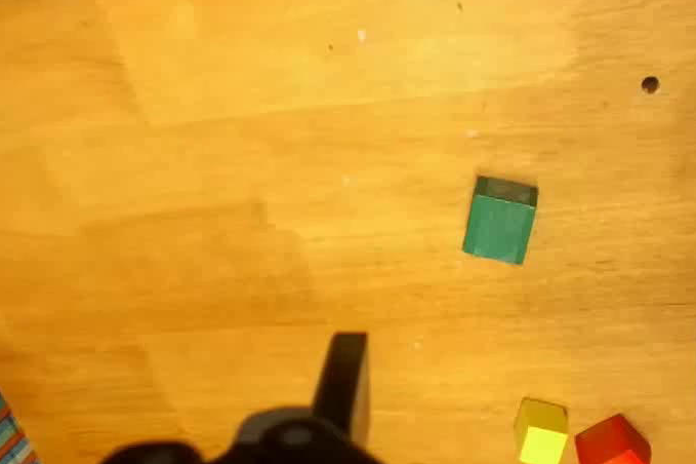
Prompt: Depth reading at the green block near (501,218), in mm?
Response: 434 mm

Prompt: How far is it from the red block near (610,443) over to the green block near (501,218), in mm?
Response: 188 mm

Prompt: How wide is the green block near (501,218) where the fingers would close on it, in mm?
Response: 36 mm

